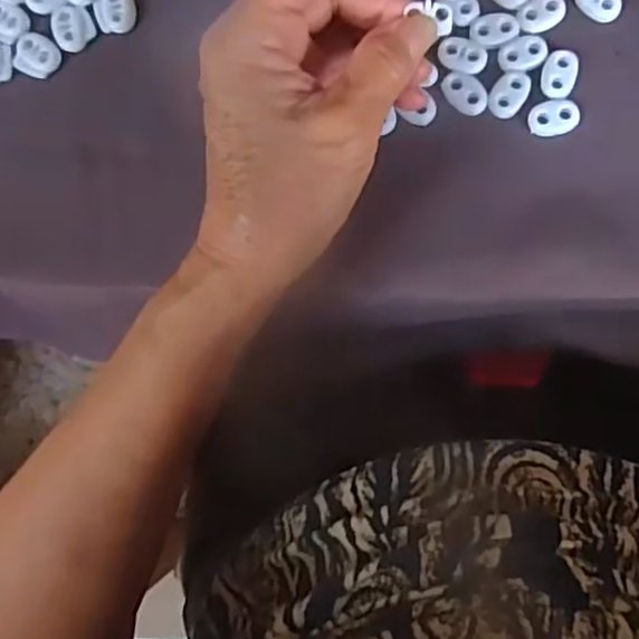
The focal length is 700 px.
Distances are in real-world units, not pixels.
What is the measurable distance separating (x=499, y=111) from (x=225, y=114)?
0.436ft

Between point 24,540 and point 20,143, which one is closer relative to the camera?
point 24,540

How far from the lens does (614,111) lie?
11.61 inches

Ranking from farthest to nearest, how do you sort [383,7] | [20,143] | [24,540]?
[20,143] → [24,540] → [383,7]

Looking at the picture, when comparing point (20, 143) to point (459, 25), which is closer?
point (459, 25)

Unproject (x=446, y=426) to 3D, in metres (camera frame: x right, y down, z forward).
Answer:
(0.079, 0.065, 0.428)

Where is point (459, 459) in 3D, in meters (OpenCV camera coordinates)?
(0.065, 0.063, 0.315)

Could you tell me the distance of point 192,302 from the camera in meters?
0.255

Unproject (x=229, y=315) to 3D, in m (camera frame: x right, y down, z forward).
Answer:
(-0.031, -0.002, 0.254)

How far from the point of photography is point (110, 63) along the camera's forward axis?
34.8 cm

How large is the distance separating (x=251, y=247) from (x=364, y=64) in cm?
7.5

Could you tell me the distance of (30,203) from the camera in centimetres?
35.0

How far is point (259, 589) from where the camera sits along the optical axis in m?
0.344

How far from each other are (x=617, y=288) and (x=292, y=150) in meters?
0.158

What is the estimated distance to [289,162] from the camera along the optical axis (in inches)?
9.32

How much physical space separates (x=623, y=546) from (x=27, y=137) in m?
0.325

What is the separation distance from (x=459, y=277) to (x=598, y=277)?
61mm

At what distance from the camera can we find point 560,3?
30.2 centimetres

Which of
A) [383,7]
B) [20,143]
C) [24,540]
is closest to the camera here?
[383,7]

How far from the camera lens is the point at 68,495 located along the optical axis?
27.6cm

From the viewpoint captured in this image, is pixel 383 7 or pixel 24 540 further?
pixel 24 540

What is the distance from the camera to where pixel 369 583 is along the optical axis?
288 millimetres

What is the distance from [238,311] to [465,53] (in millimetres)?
161
